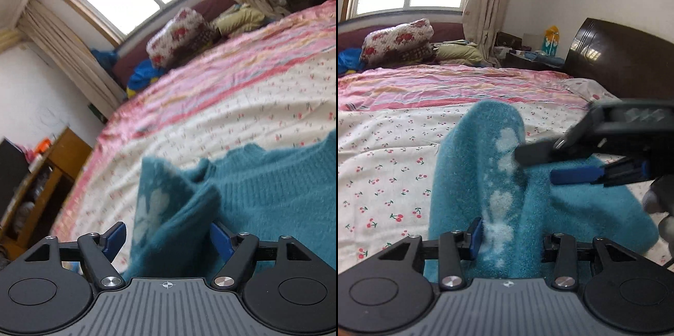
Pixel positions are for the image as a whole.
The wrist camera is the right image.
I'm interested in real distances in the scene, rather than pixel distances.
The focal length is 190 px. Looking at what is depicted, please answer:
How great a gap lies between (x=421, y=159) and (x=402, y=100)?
310 millimetres

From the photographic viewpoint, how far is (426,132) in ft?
1.249

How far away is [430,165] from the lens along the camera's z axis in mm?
307

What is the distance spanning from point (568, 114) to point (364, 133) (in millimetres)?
656

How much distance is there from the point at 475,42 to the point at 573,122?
1.671 meters

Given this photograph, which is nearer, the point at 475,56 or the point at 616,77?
the point at 616,77

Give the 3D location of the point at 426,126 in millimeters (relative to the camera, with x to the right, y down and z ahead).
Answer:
(-178, -94, 400)

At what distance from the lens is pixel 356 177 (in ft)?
0.779

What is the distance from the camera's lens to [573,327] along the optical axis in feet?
0.118

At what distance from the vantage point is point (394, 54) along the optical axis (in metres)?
1.108

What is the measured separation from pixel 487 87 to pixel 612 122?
2.244 feet

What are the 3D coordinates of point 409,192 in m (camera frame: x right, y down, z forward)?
(-0.139, 0.033, 0.249)

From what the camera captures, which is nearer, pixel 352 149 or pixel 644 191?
pixel 352 149

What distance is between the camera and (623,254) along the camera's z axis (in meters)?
0.072

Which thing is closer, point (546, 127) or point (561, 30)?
point (546, 127)

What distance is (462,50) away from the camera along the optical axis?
4.411 feet

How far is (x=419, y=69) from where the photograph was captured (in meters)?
0.820
